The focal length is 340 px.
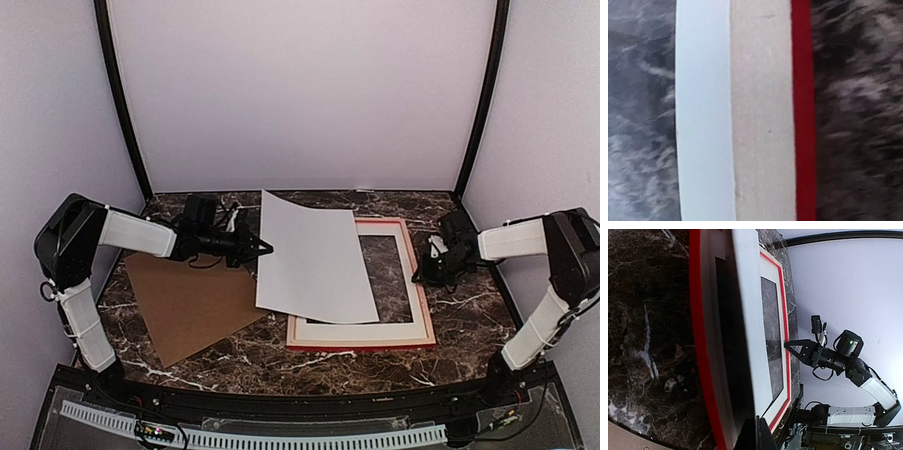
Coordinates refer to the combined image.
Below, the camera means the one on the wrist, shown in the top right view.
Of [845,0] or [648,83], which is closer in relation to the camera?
[845,0]

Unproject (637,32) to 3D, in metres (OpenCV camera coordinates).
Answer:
(-0.043, -0.029, 0.119)

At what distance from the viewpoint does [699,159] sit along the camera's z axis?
103 millimetres

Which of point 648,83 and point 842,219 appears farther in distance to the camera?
point 648,83

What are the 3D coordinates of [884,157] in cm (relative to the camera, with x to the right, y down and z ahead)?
(3.4, 1.2, 8.6)

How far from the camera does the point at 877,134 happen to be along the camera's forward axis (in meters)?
0.087

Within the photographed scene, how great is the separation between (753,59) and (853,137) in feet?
0.111

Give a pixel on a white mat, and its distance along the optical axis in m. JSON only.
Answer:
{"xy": [703, 152], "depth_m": 0.102}

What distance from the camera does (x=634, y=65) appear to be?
0.119 meters

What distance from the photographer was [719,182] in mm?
99

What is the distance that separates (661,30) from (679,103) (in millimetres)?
27

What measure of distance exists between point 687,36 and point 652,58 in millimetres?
17

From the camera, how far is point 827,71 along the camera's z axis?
9.2 centimetres

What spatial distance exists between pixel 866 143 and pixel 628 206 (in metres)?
0.087

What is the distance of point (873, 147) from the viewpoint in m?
0.087

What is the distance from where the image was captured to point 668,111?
11.2 centimetres

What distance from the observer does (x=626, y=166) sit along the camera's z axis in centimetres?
11.9
